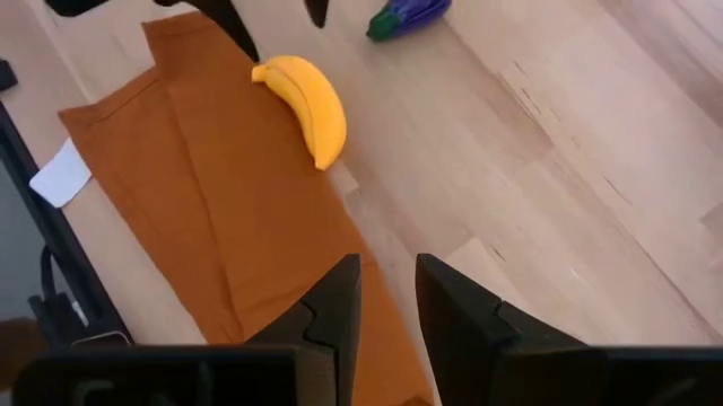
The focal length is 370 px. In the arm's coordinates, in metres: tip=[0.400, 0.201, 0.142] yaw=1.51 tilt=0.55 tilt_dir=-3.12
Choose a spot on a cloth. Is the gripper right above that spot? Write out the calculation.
Cloth: at (189, 141)
Where the gripper would land: (385, 272)
Offset right in the picture ≈ -0.150 m
Offset up in the picture ≈ 0.099 m
Picture right, in the arm's axes = (cos(yaw), sin(yaw)) = (cos(1.51), sin(1.51)) = (0.061, 0.998)
Picture up, in the arm's axes = (-sin(yaw), cos(yaw)) = (-0.998, 0.061)
Move = offset right × picture right + offset up × picture up = -0.150 × (0.061, 0.998) + 0.099 × (-0.998, 0.061) = (-0.108, -0.144) m
New position = tip + move = (0.400, 0.201) + (-0.108, -0.144) = (0.292, 0.057) m
Distance to move = √((-0.108)² + (-0.144)²) = 0.180 m
Lined up (within 0.02 m)? 0.180 ≥ 0.02, so no
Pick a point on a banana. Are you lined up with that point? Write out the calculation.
Banana: at (289, 74)
Where the gripper would land: (385, 272)
Offset right in the picture ≈ -0.069 m
Offset up in the picture ≈ 0.141 m
Picture right, in the arm's axes = (cos(yaw), sin(yaw)) = (cos(1.51), sin(1.51)) = (0.061, 0.998)
Picture up, in the arm's axes = (-sin(yaw), cos(yaw)) = (-0.998, 0.061)
Move = offset right × picture right + offset up × picture up = -0.069 × (0.061, 0.998) + 0.141 × (-0.998, 0.061) = (-0.145, -0.060) m
New position = tip + move = (0.400, 0.201) + (-0.145, -0.060) = (0.255, 0.141) m
Distance to move = √((-0.145)² + (-0.060)²) = 0.157 m
Lined up (within 0.02 m)? 0.157 ≥ 0.02, so no
